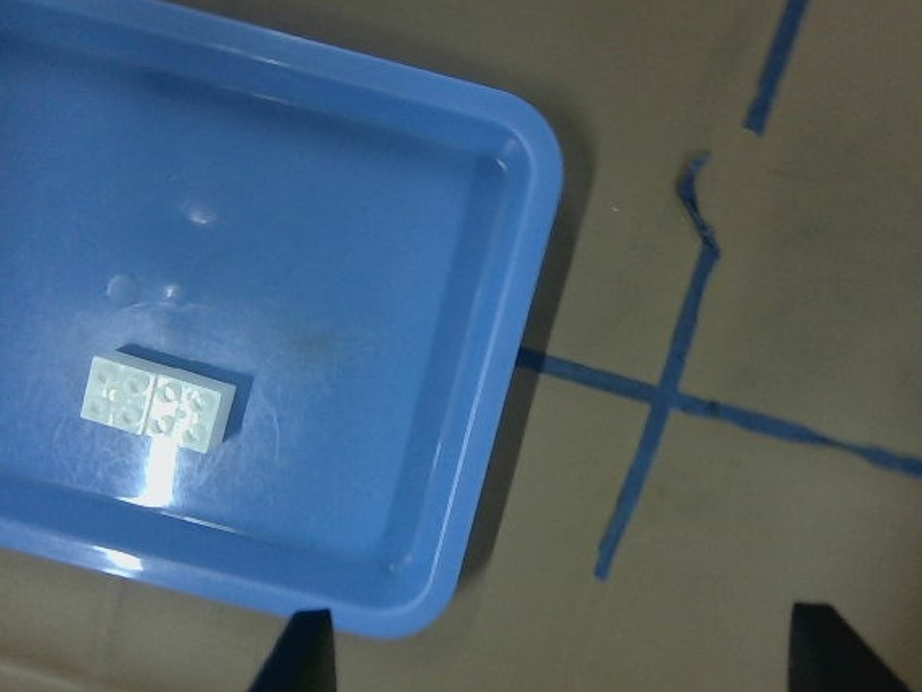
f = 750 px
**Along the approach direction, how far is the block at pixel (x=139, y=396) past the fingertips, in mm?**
The block at pixel (x=139, y=396): 206 millimeters.

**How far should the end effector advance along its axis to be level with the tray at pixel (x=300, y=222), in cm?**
22 centimeters more.

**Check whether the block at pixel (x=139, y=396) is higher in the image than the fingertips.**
Yes.

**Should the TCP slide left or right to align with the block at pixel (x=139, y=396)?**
It's left for the block at pixel (x=139, y=396).

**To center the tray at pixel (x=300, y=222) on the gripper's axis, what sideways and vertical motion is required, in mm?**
Move the gripper 112 millimeters left and 98 millimeters up.

